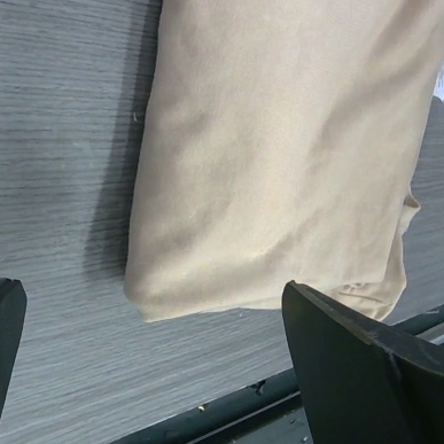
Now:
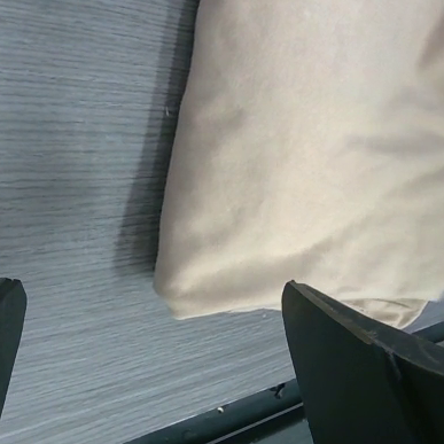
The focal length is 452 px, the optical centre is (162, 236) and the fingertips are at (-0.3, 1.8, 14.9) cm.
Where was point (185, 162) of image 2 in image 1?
[151, 166]
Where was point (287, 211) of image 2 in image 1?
[252, 212]
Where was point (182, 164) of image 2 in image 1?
[149, 169]
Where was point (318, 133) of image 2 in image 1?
[280, 134]
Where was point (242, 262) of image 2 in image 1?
[211, 262]
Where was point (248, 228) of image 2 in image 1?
[215, 230]
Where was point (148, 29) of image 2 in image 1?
[112, 36]
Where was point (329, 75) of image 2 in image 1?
[291, 76]
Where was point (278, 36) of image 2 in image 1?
[238, 40]
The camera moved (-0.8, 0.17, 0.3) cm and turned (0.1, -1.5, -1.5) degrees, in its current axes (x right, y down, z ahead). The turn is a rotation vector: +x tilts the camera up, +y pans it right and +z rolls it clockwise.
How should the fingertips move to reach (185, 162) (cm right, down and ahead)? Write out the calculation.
Match in image 1: (151, 166)
Lens distortion: small
Without the rotation = (151, 166) rotated by (-0.1, 1.5, 1.5) degrees = (165, 167)
Parallax in x = 165 - 185 = -20 px
Pixels from centre = 165 - 162 = 3 px
Depth = (focal length · move right - pixels from centre · move ahead) / parallax = (452 · (-0.8) - 3 · 0.3) / (-20) = (-361.6 - 0.9) / (-20) = -362.5 / (-20) = 18.1 cm
Right of the camera = (x - centre x) · depth / focal length = (185 - 162) · 18.1 / 452 = 0.9 cm
Down from the camera = (y - centre y) · depth / focal length = (162 - 236) · 18.1 / 452 = -3.0 cm
Offset = (right, down, depth) - fingertips = (0.9, -3.0, 18.1) - (-0.3, 1.8, 14.9) = (1.2, -4.8, 3.2) cm
Is that point where the fingertips would close? no
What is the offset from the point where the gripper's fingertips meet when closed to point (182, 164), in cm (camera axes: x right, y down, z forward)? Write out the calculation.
Match in image 1: (149, 169)
Lens distortion: small
Without the rotation = (149, 169) rotated by (-0.1, 1.5, 1.5) degrees = (163, 170)
Parallax in x = 163 - 182 = -19 px
Pixels from centre = 163 - 162 = 1 px
Depth = (focal length · move right - pixels from centre · move ahead) / parallax = (452 · (-0.8) - 1 · 0.3) / (-19) = (-361.6 - 0.3) / (-19) = -361.9 / (-19) = 19.0 cm
Right of the camera = (x - centre x) · depth / focal length = (182 - 162) · 19.0 / 452 = 0.8 cm
Down from the camera = (y - centre y) · depth / focal length = (164 - 236) · 19.0 / 452 = -3.0 cm
Offset = (right, down, depth) - fingertips = (0.8, -3.0, 19.0) - (-0.3, 1.8, 14.9) = (1.1, -4.8, 4.1) cm
Is that point where the fingertips would close? no
